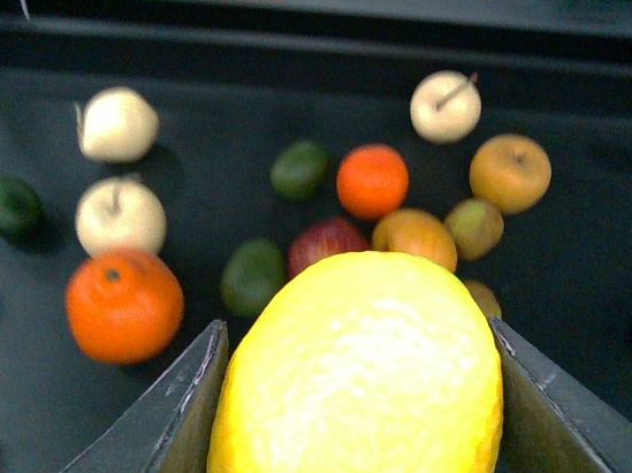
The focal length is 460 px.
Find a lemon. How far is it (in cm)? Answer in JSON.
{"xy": [363, 379], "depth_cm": 7.9}
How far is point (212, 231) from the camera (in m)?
0.516
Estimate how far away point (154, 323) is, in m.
0.385
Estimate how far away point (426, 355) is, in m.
0.082
